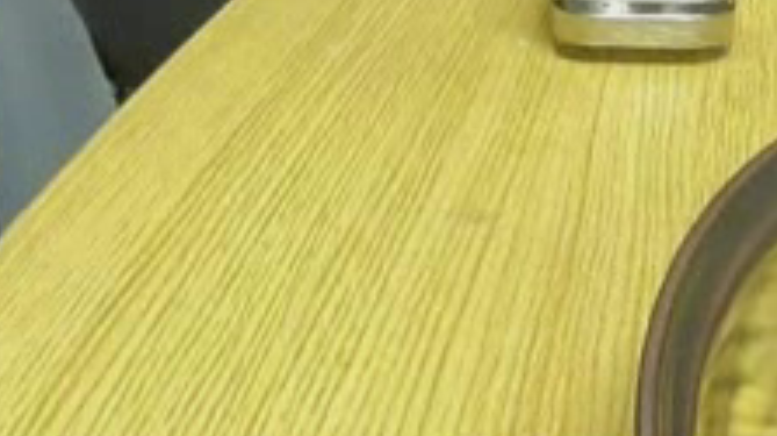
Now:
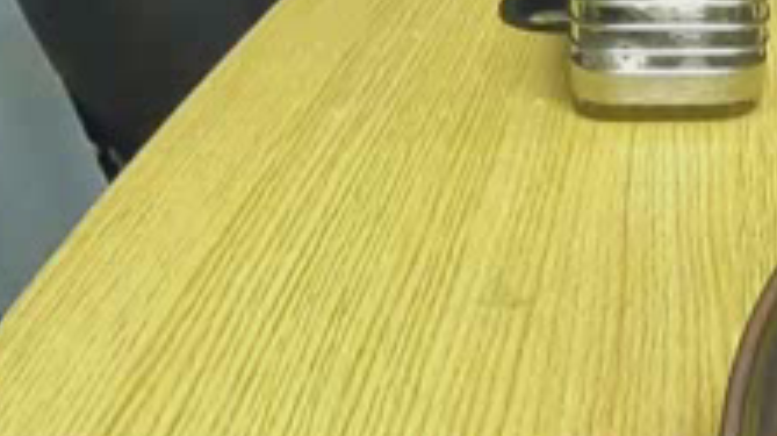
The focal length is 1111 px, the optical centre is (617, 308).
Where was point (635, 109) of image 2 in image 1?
[612, 51]
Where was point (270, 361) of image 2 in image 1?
[254, 259]
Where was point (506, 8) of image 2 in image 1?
out of view
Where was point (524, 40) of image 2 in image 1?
out of view
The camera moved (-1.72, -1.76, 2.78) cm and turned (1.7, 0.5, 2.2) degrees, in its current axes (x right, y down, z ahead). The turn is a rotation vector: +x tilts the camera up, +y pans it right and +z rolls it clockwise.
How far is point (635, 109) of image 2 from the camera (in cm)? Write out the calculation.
Match in image 1: (612, 51)
Lens distortion: too large to triangulate
Depth by eye ≈ 38.4 cm
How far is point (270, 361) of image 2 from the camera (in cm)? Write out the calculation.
Match in image 1: (254, 259)
Lens distortion: too large to triangulate
Depth by eye ≈ 27.4 cm
